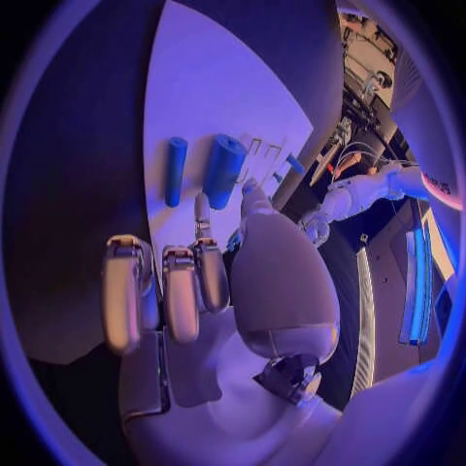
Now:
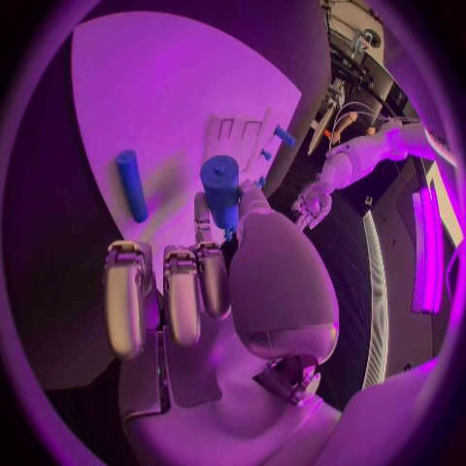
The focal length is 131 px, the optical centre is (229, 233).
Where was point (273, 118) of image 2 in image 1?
[288, 146]
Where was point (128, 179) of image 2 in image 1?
[176, 163]
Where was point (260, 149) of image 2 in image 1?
[273, 171]
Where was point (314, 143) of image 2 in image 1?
[317, 174]
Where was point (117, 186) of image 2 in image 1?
[159, 168]
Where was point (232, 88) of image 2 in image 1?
[263, 114]
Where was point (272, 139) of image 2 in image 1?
[284, 164]
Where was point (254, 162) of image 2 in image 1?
[267, 182]
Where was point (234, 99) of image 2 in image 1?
[263, 123]
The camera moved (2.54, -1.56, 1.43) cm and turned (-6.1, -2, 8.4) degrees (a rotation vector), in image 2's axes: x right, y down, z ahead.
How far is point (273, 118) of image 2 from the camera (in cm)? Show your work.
Match in image 1: (288, 146)
Lens distortion: too large to triangulate
Estimated depth ≈ 20.2 cm
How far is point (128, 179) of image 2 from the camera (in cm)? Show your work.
Match in image 1: (176, 163)
Lens distortion: too large to triangulate
Estimated depth ≈ 7.0 cm
